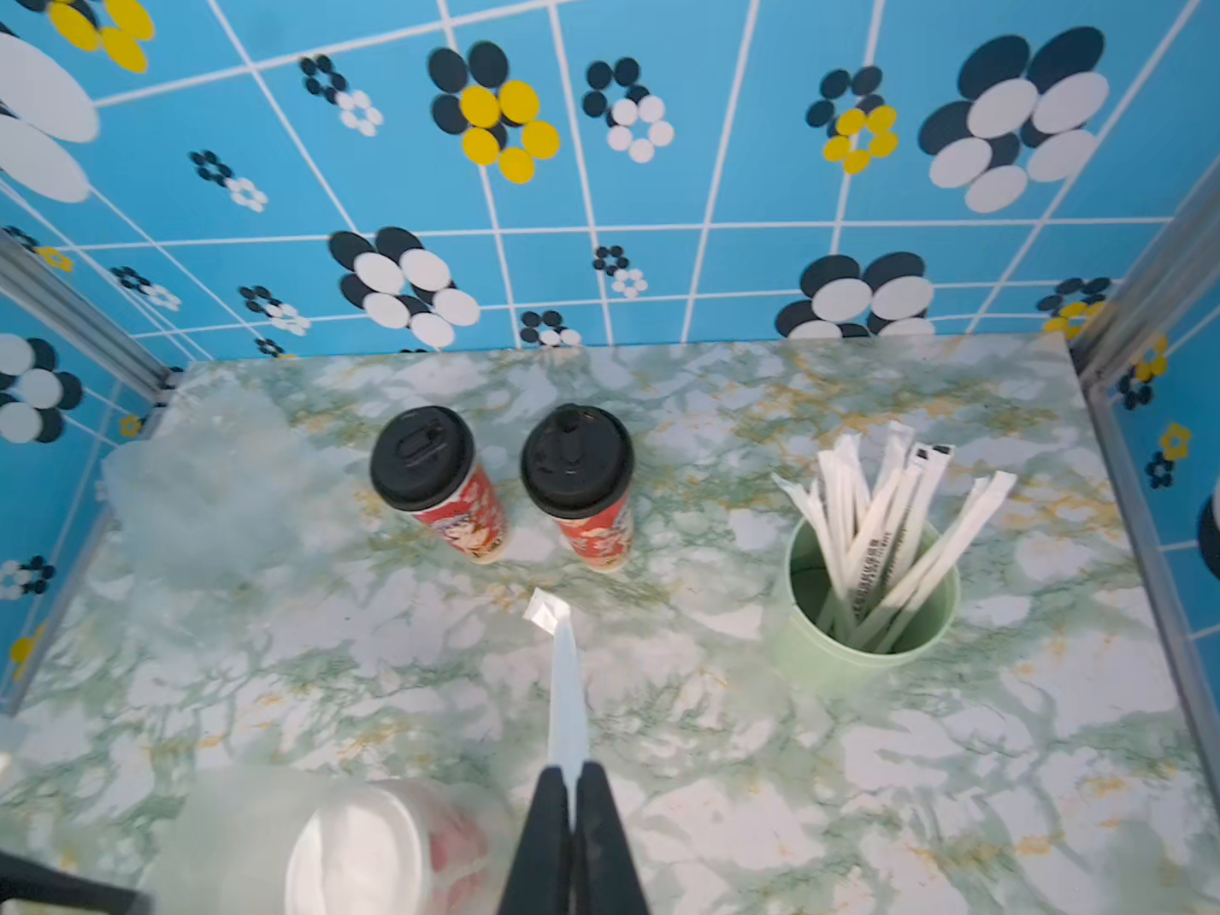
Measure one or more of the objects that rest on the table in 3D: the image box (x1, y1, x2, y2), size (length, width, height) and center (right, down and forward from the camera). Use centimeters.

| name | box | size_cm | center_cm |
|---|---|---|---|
| red paper coffee cup | [522, 404, 635, 571] | [7.6, 7.6, 18.1] | [-1.6, 4.8, 49.5] |
| red paper coffee cup | [370, 406, 507, 563] | [8.1, 6.5, 18.0] | [-14.2, 4.2, 51.3] |

